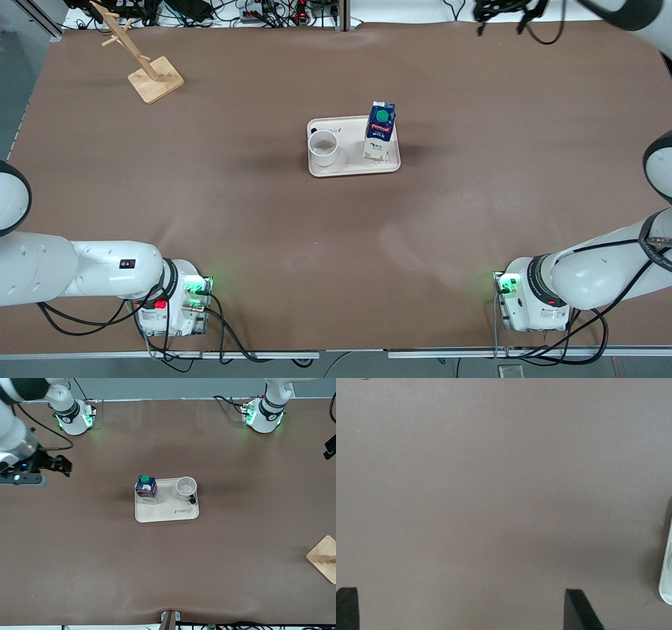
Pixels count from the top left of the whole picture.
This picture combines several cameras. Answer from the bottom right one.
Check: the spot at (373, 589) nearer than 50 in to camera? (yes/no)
Yes.

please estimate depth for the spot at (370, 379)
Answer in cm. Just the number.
59.0

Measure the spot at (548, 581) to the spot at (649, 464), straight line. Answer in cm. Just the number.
28.3

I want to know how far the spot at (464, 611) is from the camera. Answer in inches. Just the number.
26.8

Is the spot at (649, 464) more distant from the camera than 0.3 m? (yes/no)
Yes.

